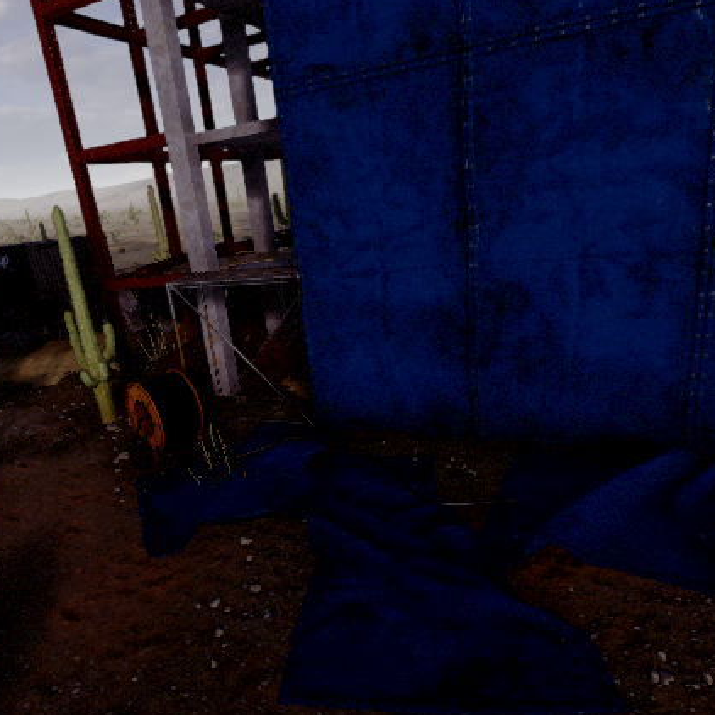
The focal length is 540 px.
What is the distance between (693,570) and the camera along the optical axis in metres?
8.35

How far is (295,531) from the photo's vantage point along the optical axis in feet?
32.7

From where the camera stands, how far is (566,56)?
993 cm

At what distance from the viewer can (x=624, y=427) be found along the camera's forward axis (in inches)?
462

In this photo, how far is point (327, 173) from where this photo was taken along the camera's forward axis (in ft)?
38.9

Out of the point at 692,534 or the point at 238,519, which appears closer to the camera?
the point at 692,534

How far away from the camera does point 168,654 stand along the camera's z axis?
7.43 meters

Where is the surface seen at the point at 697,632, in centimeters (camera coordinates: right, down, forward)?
(425, 349, 736)

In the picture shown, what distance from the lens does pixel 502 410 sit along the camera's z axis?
1240 centimetres

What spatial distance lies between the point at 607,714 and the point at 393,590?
2963 mm

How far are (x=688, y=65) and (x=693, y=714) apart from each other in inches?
370

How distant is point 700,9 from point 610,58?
4.28ft

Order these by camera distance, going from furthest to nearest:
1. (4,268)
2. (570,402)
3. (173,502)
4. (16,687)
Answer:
(4,268), (570,402), (173,502), (16,687)

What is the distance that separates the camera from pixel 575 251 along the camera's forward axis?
35.8 feet

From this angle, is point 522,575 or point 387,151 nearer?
point 522,575

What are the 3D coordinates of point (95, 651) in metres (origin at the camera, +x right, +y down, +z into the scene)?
(-3.82, 4.28, 7.51)

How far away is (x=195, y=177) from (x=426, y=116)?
23.7 feet

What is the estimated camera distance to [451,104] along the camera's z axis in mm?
10700

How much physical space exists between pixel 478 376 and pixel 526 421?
139 centimetres

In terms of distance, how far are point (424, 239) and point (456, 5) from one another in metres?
4.23

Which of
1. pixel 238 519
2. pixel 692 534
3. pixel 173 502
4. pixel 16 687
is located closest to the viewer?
pixel 16 687

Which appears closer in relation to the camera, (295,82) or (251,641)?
(251,641)

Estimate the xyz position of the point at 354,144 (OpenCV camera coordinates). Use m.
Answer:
(-0.11, -4.48, 11.48)
